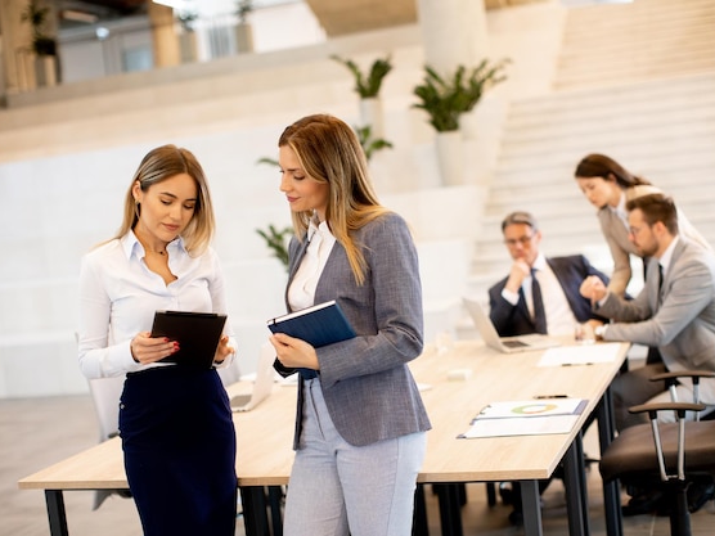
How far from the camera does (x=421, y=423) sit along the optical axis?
2556mm

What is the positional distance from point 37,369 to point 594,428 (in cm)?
585

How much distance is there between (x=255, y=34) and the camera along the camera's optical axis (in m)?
17.6

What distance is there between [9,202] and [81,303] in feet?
32.8

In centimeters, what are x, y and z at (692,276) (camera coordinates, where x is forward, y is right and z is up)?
(457, 144, -4)

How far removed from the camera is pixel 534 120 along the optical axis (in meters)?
12.1

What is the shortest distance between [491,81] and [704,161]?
2.47 meters

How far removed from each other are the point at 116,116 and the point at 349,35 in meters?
4.09

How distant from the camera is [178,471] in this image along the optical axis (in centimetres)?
281

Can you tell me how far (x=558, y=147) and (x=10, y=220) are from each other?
6.27 metres

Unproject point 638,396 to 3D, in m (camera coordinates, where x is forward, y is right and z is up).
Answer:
(5.02, 1.33, -0.61)

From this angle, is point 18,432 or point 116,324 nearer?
point 116,324

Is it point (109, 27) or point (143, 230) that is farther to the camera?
point (109, 27)

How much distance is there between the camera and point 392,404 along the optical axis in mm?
2530

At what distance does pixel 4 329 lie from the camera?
11354 mm

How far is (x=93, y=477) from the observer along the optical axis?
10.7 feet

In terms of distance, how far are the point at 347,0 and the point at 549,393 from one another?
14.0 meters

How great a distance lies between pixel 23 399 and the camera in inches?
400

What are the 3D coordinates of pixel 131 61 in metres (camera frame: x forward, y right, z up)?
(18.17, -3.88, 3.56)

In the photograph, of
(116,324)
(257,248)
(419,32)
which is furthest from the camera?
(419,32)

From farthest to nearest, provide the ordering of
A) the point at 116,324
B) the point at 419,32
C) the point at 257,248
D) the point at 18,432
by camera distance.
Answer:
1. the point at 419,32
2. the point at 257,248
3. the point at 18,432
4. the point at 116,324

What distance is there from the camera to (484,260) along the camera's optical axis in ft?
32.8

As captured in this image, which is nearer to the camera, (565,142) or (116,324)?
(116,324)
